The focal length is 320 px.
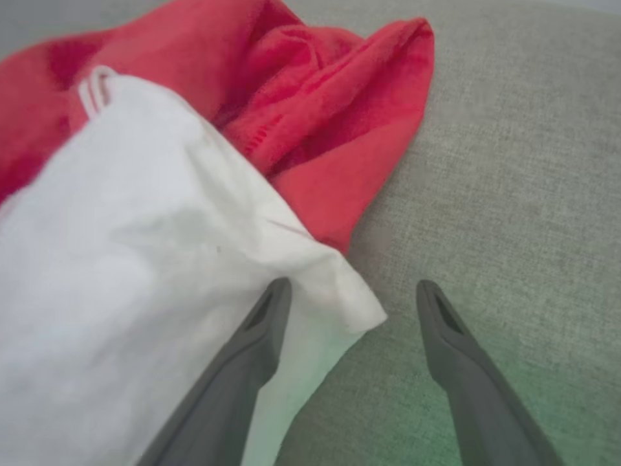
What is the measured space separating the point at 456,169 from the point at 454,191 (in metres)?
0.011

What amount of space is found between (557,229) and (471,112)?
0.065 m

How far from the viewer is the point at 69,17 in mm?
275

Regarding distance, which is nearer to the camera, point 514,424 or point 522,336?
point 514,424

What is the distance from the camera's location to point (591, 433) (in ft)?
0.286

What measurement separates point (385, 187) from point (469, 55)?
3.68 inches

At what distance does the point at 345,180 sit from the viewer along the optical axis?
0.109 m

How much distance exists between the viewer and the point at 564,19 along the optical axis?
0.534ft

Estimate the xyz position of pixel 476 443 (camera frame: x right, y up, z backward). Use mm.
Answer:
(33, -42, -59)

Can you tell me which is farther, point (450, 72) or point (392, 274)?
point (450, 72)

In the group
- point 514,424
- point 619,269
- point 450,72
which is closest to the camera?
point 514,424

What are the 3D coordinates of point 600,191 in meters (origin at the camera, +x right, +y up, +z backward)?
(0.115, 0.017, -0.113)

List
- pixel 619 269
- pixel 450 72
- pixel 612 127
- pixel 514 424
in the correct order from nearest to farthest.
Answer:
pixel 514 424 → pixel 619 269 → pixel 612 127 → pixel 450 72

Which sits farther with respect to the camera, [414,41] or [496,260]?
[414,41]

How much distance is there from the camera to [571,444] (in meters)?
0.088

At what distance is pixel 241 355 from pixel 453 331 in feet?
0.176

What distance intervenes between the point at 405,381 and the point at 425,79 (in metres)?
0.129

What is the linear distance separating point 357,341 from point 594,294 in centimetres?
8.5

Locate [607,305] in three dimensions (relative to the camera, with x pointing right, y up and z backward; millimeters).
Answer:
(102, -25, -98)

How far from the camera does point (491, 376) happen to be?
0.066 m

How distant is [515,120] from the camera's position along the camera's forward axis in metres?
0.134

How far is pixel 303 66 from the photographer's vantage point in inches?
5.04

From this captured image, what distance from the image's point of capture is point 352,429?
106 mm
